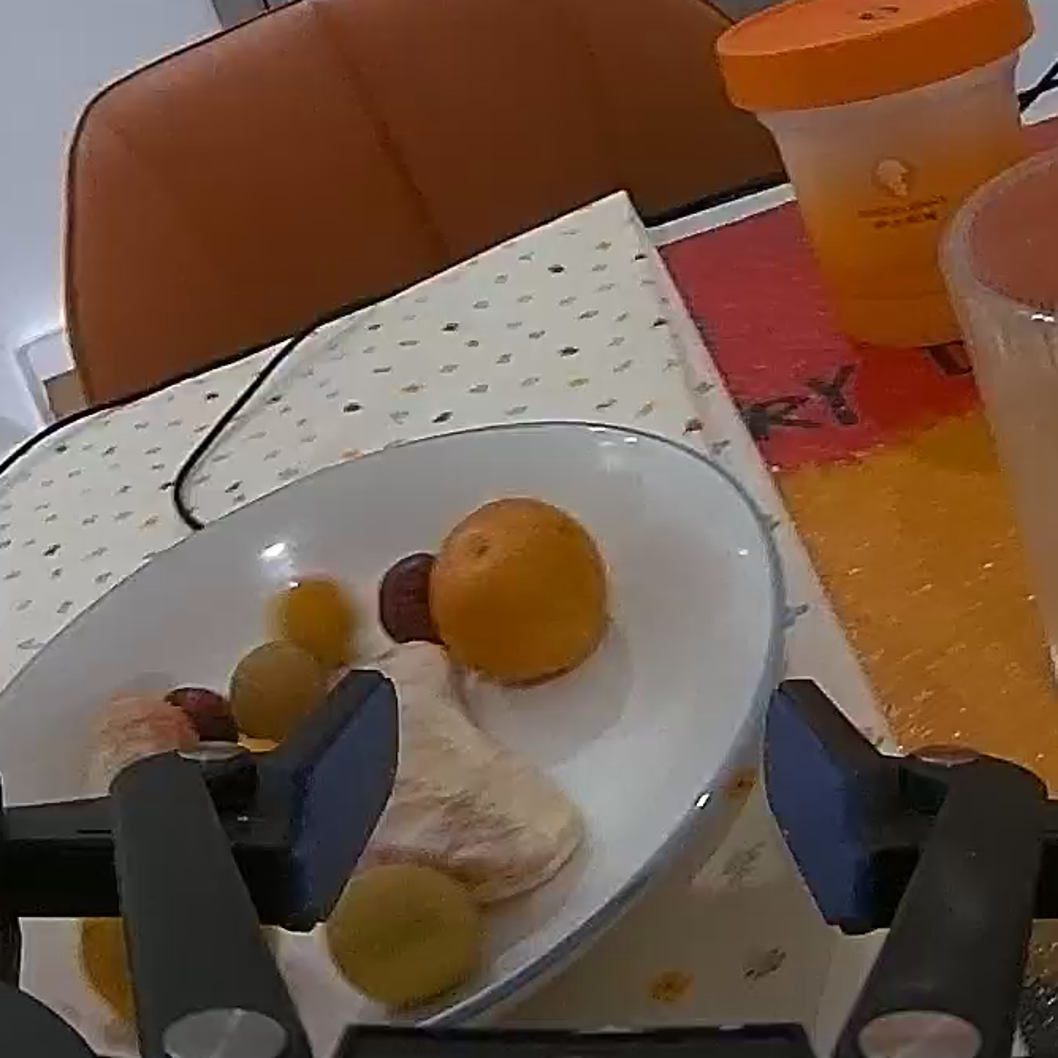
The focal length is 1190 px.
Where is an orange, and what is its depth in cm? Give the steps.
Location: (520, 588)
Edges: (513, 497), (524, 685)
Apparent span = sqrt((524 - 513)^2 + (685 - 497)^2) = 188 px
Actual span ≈ 4.3 cm
Distance from the camera = focal length * actual span / apparent span = 1190 * 4.3 / 188 = 27.2 cm
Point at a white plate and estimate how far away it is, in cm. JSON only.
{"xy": [702, 529], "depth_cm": 25.7}
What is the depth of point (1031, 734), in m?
0.22
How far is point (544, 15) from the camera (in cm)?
73.3
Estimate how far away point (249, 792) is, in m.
0.10
